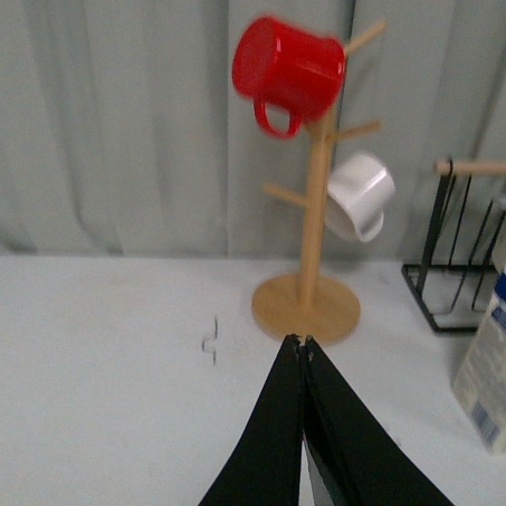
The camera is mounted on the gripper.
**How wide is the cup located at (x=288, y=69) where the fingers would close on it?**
91 millimetres

